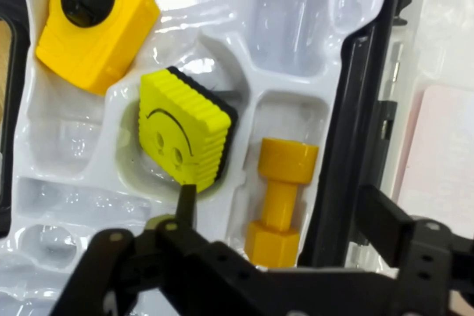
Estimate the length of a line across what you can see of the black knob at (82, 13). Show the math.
Physical span ~ 2.2 cm
Endpoints: (64, 13), (109, 13)
Span in the image = 109 - 64 = 45 px
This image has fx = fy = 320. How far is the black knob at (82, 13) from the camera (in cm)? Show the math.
Distance = focal length * physical span / span in the image = 320 * 2.2 / 45 = 15.6 cm
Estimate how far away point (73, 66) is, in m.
0.165
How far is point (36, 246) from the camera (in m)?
0.180
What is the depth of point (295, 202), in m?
0.176
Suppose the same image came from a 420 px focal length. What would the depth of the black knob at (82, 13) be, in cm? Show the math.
Distance = focal length * physical span / span in the image = 420 * 2.2 / 45 = 20.5 cm
